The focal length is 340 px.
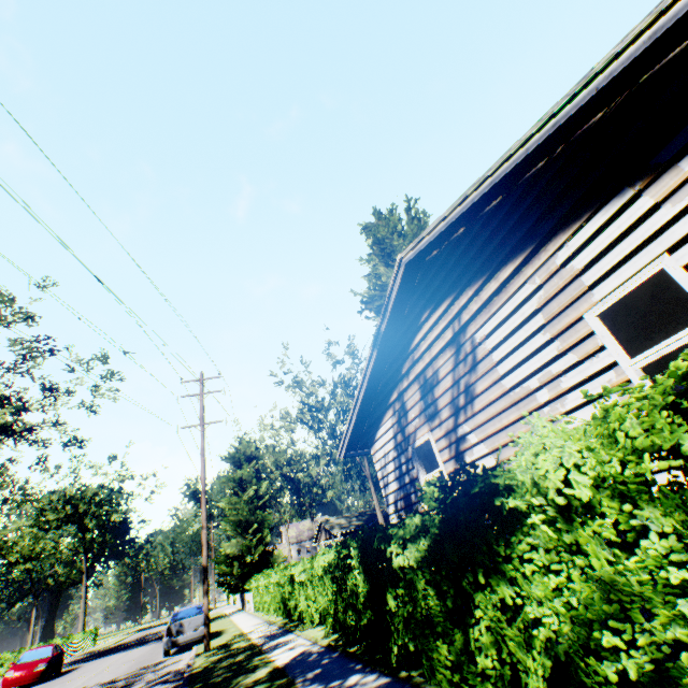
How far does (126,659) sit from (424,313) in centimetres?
2473

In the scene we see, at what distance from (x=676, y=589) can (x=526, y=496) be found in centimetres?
114

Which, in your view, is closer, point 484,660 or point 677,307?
point 484,660

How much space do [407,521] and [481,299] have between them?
3.79m

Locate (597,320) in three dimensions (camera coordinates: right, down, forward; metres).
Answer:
(3.10, -0.28, 4.22)

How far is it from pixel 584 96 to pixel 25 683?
103 feet

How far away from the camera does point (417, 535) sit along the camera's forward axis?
15.6 ft

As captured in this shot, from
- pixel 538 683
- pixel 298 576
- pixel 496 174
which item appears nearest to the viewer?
pixel 538 683

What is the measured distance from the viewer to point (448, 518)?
4.38 m

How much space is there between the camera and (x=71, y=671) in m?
20.5

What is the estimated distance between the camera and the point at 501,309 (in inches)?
219

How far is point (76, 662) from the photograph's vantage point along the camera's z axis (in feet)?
82.6

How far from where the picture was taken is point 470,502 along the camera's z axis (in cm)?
399

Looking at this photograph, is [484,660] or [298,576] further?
[298,576]

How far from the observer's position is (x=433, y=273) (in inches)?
283

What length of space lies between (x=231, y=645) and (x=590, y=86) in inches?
692

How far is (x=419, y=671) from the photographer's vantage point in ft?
17.8

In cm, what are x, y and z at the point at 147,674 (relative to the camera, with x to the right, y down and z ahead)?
(-690, 1162, 1209)

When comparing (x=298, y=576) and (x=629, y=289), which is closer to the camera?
(x=629, y=289)

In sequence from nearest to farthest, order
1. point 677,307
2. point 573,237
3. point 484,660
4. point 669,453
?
point 669,453
point 484,660
point 573,237
point 677,307

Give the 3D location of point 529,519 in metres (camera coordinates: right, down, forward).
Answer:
(1.61, 1.52, 2.98)

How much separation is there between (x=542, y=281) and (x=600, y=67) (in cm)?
238

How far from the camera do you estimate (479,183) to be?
5.14 metres
